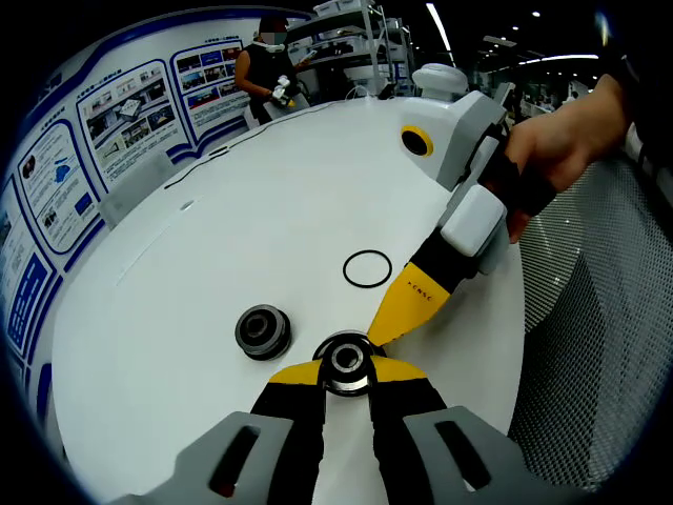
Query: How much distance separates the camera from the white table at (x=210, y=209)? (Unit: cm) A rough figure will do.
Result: 36 centimetres
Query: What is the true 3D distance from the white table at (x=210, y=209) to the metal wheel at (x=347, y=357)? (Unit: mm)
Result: 371 millimetres
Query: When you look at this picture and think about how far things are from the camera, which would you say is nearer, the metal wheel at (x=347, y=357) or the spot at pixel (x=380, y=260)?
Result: the metal wheel at (x=347, y=357)
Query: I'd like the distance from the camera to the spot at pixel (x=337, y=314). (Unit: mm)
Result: 173 millimetres
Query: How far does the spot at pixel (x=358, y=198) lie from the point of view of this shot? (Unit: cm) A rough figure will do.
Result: 29 centimetres
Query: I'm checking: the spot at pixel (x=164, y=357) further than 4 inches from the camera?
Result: yes
